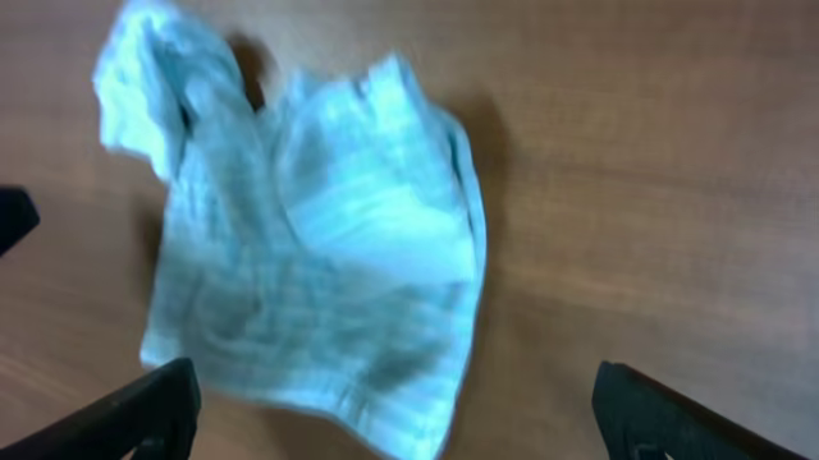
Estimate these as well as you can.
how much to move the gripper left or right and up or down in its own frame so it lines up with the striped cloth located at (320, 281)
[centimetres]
It's 4.2 centimeters left and 3.8 centimeters down.
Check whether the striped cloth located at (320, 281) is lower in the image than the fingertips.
No.
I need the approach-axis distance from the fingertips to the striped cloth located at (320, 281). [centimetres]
Approximately 10.3 centimeters.
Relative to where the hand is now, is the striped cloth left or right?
Easy: left.
